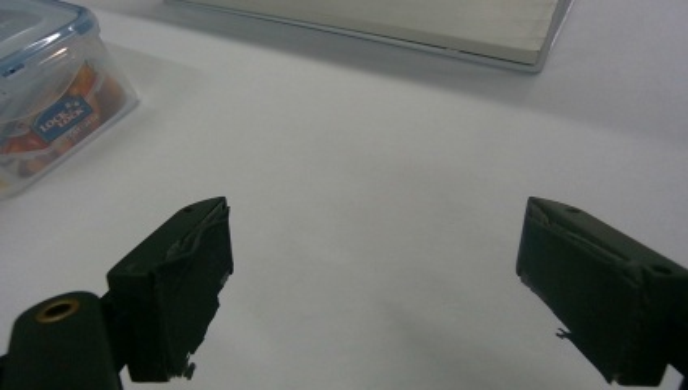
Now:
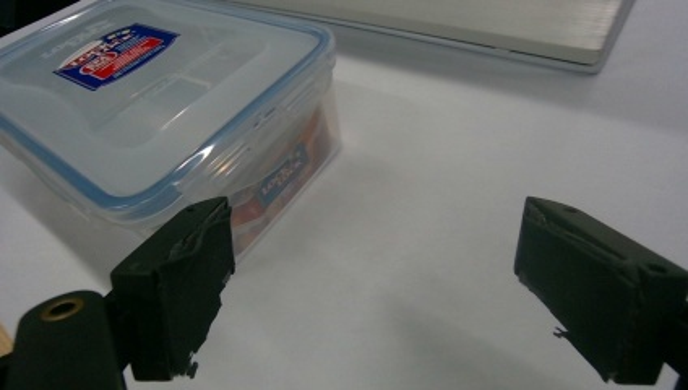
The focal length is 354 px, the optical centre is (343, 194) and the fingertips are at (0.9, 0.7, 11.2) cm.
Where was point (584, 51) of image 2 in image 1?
[523, 51]
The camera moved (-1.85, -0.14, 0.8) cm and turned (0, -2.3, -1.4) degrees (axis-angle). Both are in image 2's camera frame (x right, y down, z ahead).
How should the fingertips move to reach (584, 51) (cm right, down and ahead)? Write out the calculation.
In image 1: (523, 51)
Lens distortion: small
With the camera's turn undone = (523, 51) rotated by (0, 2.3, 1.4) degrees = (545, 53)
Disparity in x = 545 − 584 = -39 px
Pixels from centre = 545 − 343 = 202 px
Depth = (focal length × move right − pixels from centre × move ahead) ÷ disparity = (354 × (-1.85) − 202 × 0.8) ÷ (-39) = (-654.9 − 161.6) ÷ (-39) = -816.5 ÷ (-39) = 20.9 cm
Right of the camera ≈ 14.4 cm
Down from the camera ≈ -8.6 cm
Offset = (right, down, depth) − fingertips = (14.4, -8.6, 20.9) − (0.9, 0.7, 11.2) = (13.5, -9.3, 9.7) cm
Is that point where the fingertips would close? no
